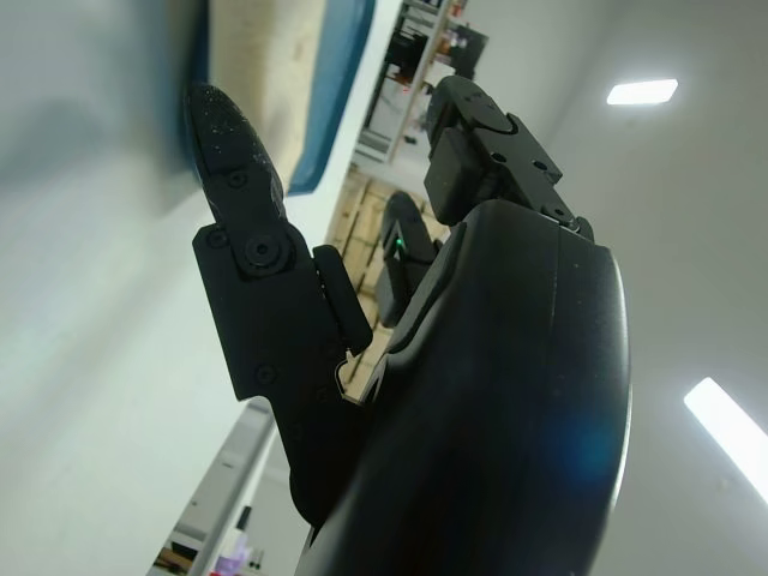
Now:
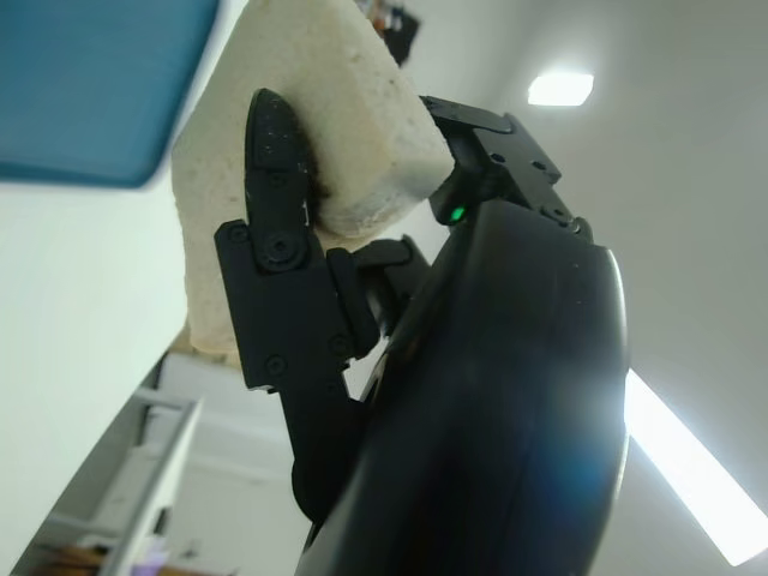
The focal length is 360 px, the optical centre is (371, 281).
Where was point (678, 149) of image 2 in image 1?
out of view
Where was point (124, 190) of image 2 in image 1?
[299, 193]
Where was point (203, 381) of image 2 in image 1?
hidden
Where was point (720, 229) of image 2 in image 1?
out of view
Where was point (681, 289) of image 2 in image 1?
out of view
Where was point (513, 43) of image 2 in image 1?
[586, 56]
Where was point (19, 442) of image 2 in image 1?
[211, 392]
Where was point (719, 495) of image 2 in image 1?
out of view
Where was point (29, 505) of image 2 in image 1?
[198, 457]
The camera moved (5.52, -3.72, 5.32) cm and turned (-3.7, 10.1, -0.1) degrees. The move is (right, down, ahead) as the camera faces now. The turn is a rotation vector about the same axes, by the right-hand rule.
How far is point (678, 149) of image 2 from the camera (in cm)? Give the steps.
Same point in image 1: out of view, so can't triangulate
Depth ≈ 224.8 cm
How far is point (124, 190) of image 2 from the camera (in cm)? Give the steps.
Same point in image 1: (299, 193)
Lens distortion: small
Without the rotation = (299, 193) rotated by (3.7, -10.1, 0.1) degrees = (228, 162)
Shift in x = 228 − 124 = 104 px
Pixels from centre = 228 − 371 = -143 px
Depth = (focal length × move right − pixels from centre × move ahead) ÷ shift = (360 × 5.52 − (-143) × 5.32) ÷ 104 = (1987.2 − (-760.76)) ÷ 104 = 2747.96 ÷ 104 = 26.4 cm
